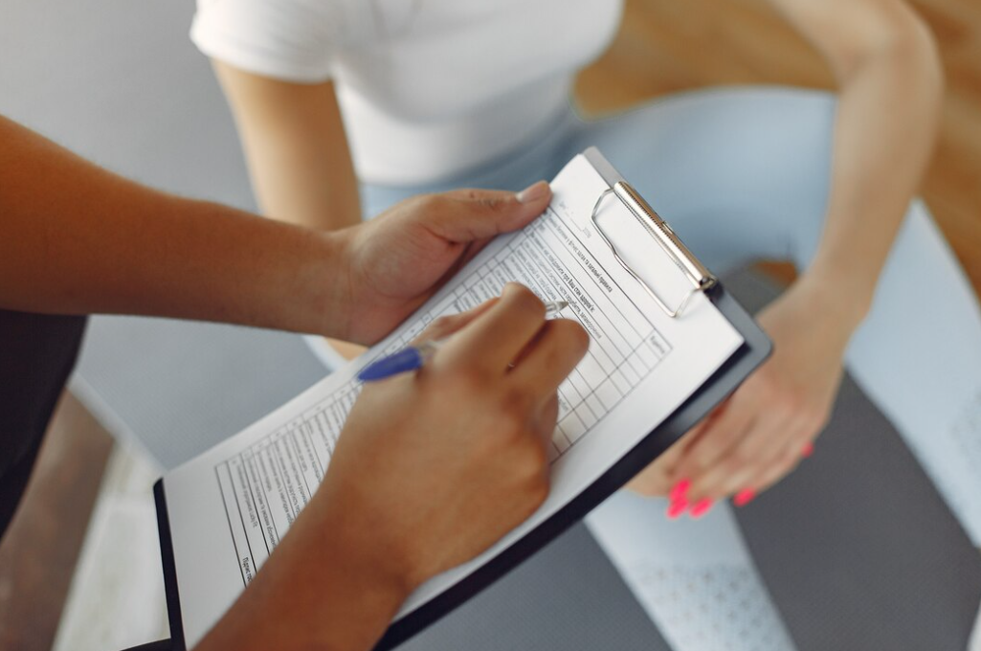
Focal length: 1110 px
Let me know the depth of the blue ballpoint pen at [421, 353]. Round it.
78 centimetres
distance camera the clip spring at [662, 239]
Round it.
82 centimetres
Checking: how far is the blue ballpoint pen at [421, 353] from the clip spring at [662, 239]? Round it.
20 centimetres
